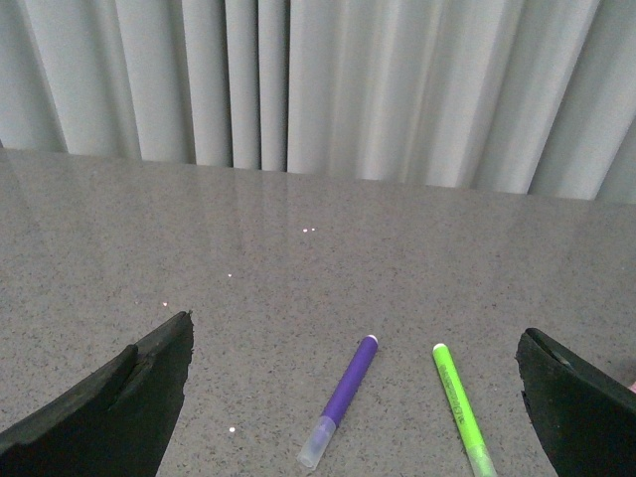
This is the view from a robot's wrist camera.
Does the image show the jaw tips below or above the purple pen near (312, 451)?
Above
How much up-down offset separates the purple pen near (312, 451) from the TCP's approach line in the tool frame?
Down by 20.9 centimetres
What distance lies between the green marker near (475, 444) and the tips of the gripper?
25.7 centimetres
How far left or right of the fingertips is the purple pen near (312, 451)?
Left by 1.2 centimetres
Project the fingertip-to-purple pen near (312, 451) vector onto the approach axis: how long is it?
9.8 centimetres
